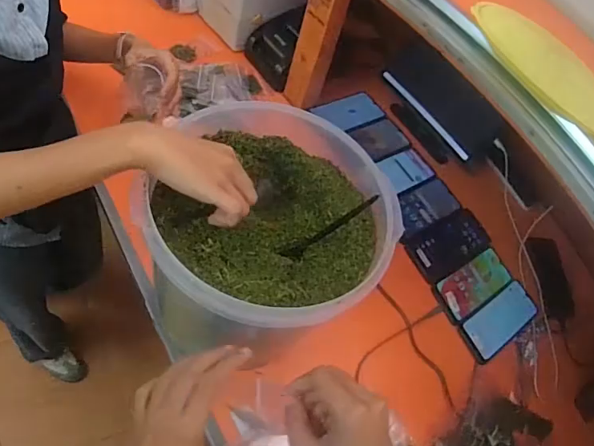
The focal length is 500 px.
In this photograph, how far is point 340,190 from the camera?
1.740 feet

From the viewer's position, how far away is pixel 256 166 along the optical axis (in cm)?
56.5

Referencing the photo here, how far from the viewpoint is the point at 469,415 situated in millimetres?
615

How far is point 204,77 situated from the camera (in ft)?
2.733

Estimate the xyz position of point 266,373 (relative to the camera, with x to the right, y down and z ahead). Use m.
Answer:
(-0.030, 0.188, 0.601)

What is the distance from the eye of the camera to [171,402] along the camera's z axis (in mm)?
376

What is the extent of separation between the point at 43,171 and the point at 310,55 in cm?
55.8

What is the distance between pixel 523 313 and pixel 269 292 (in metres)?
0.533

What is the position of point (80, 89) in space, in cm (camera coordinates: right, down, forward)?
(-37.2, -23.4, 77.7)

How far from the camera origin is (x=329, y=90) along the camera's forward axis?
92.5 cm

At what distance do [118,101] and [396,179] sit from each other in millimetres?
497

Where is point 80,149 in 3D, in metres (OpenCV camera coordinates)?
(-0.177, -0.060, 0.374)

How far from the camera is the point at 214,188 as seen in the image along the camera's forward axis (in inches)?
16.19

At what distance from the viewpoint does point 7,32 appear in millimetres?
465

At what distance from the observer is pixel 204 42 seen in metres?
0.985
